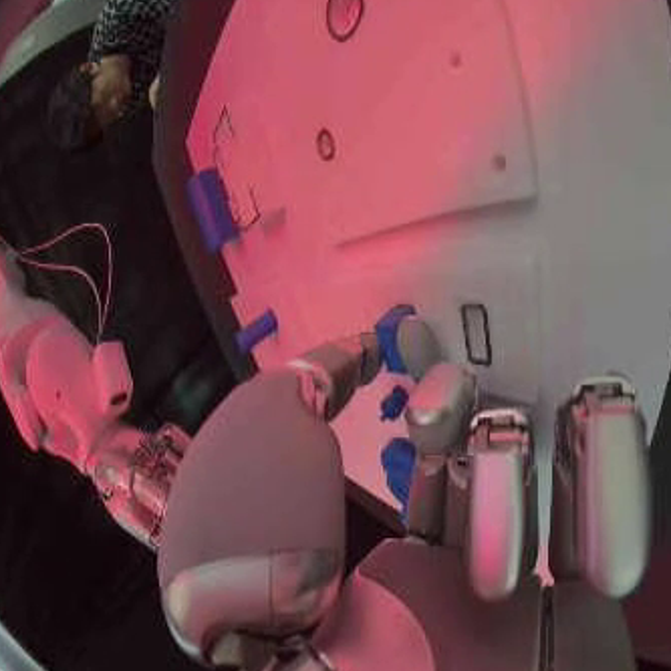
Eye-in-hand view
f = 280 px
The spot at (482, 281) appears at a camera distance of 95 millimetres.
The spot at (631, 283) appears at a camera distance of 53 millimetres.
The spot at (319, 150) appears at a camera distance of 134 millimetres.
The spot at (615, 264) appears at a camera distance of 56 millimetres.
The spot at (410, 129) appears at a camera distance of 93 millimetres.
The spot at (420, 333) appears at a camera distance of 119 millimetres.
